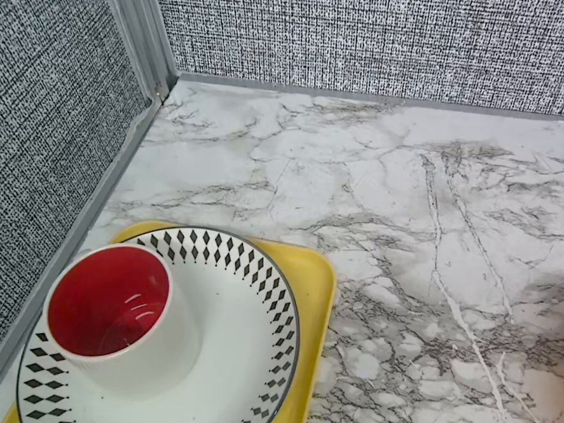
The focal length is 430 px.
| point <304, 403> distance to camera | 0.308 meters |
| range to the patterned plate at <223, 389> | 0.317 meters |
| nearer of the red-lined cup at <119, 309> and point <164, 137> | The red-lined cup at <119, 309> |
